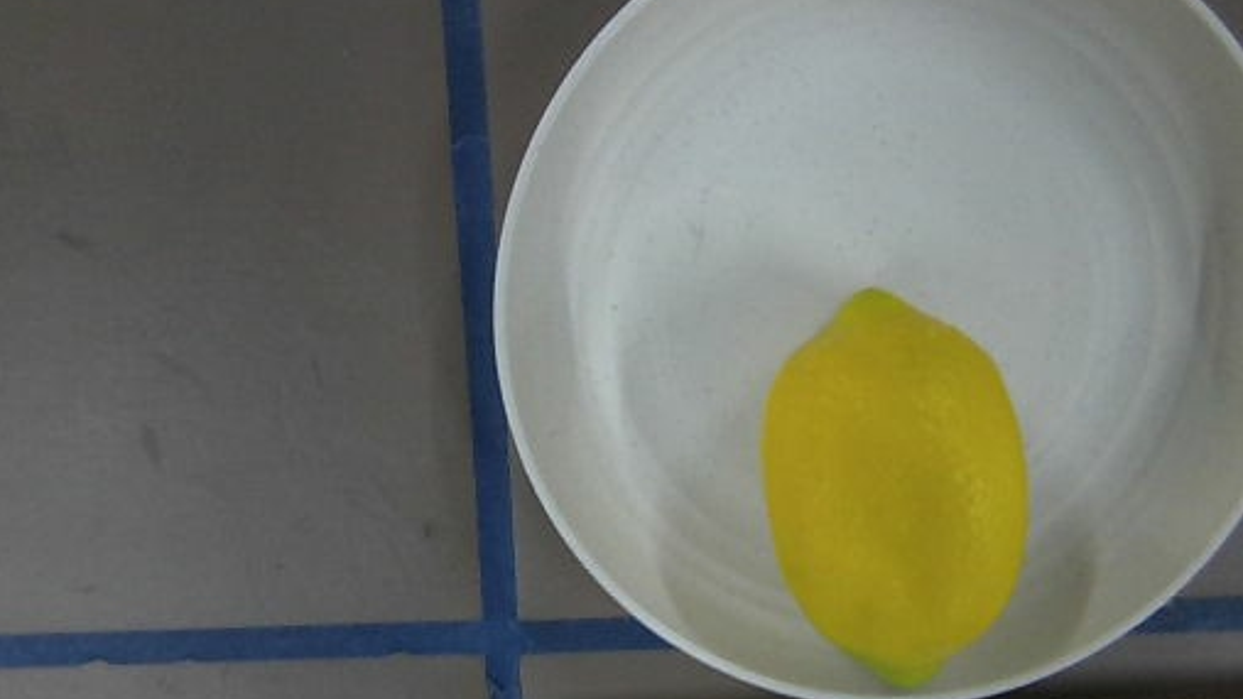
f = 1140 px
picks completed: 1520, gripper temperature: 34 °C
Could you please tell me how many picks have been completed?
1520 picks

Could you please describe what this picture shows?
The picture shows a lemon in a round white bowl, resting on a grey surface marked with strips of blue tape.

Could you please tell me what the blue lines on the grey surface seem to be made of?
The blue lines seem to be made of adhesive tape.

Determine the physical width of the lemon at pixel (893,481).
Just about 0.073m.

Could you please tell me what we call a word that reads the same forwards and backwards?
A word that reads the same forwards and backwards is called a palindrome.

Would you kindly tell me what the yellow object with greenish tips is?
A lemon

